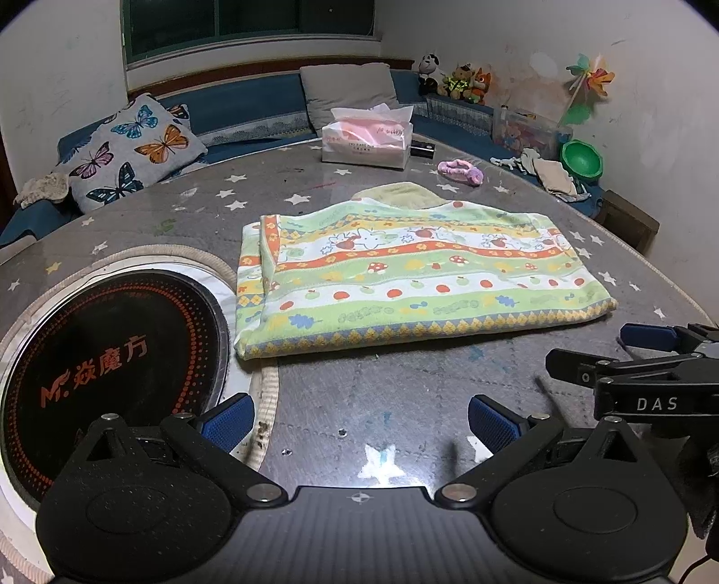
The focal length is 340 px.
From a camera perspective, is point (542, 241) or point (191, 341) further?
point (542, 241)

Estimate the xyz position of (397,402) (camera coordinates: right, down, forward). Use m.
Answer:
(0.020, 0.050, 0.185)

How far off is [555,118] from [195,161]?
193.3 centimetres

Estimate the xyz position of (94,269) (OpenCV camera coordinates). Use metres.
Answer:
(-0.283, -0.048, 0.266)

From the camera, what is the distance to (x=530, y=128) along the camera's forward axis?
1.420 meters

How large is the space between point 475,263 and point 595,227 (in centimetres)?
28.5

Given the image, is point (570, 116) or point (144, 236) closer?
point (144, 236)

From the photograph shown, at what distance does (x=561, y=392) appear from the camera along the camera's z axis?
19.0 cm

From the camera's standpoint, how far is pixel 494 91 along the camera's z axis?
1683mm

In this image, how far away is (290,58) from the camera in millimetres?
1740

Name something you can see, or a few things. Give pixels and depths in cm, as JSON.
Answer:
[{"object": "table", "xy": [404, 404], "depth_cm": 18.4}, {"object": "folded towel", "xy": [404, 279], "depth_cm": 22.5}]

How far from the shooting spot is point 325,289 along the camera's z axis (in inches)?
8.37

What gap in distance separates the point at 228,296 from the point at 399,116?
0.359 m

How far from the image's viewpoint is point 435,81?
1861 mm

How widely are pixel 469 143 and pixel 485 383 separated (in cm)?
178.9

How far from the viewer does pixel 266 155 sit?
0.472 m

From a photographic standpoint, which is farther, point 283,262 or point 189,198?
point 189,198

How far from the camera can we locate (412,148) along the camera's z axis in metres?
0.482
